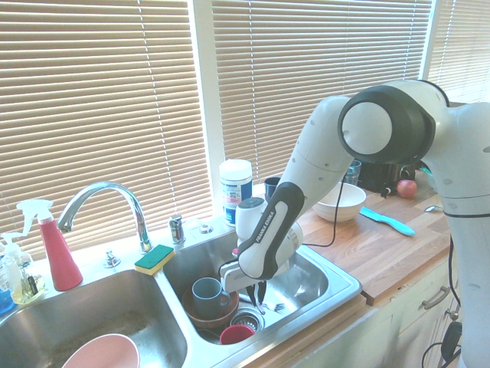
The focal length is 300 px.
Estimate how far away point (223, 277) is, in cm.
80.4
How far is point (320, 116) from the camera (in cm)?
51.4
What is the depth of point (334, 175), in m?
0.550
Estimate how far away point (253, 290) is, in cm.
86.2
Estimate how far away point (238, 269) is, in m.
0.803
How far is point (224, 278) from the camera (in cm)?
79.8
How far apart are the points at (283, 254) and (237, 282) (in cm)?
21.4
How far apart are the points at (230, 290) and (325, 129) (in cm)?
51.9
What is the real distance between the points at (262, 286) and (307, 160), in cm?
47.3
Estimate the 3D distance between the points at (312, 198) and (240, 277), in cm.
36.5
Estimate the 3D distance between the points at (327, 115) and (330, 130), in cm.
2.6
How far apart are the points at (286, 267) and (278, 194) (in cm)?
37.7
